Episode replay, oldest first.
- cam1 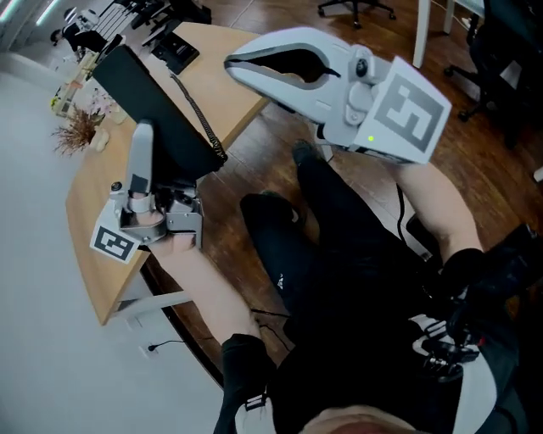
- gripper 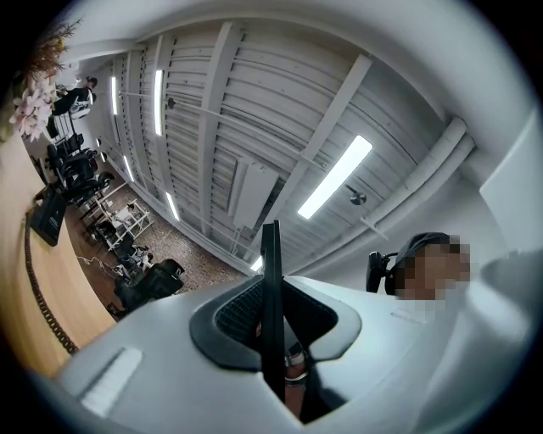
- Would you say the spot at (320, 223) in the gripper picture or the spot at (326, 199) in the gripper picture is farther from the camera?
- The spot at (320, 223) in the gripper picture
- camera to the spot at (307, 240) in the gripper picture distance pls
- Around 2.81 meters
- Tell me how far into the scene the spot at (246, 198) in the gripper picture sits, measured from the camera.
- Around 2.25 meters
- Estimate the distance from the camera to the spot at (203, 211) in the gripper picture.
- Around 3.16 meters
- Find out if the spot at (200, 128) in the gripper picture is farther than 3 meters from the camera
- No
